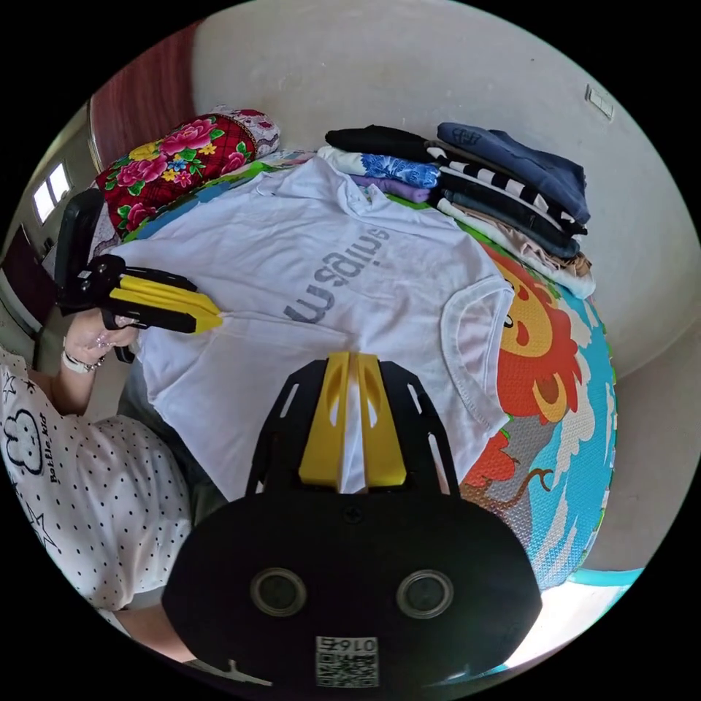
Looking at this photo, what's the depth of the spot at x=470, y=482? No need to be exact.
0.16 m.
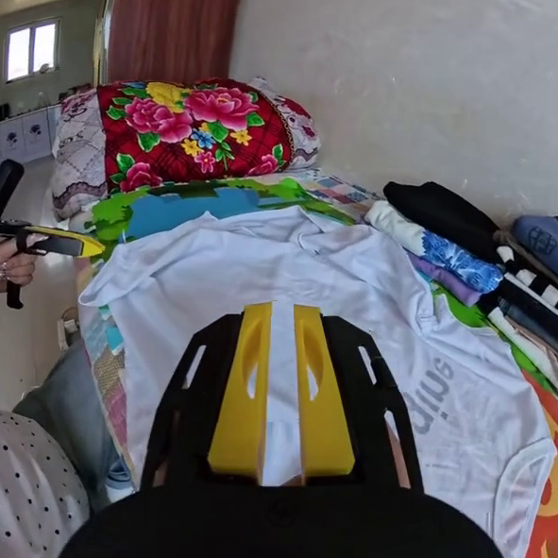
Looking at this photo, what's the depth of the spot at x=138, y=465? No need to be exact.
0.19 m.
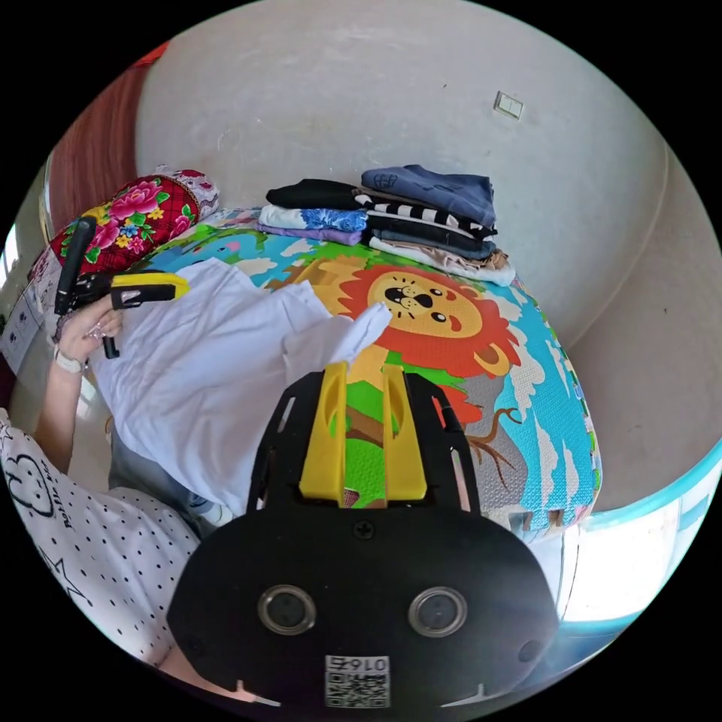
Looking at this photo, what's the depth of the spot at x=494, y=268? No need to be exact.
0.53 m.
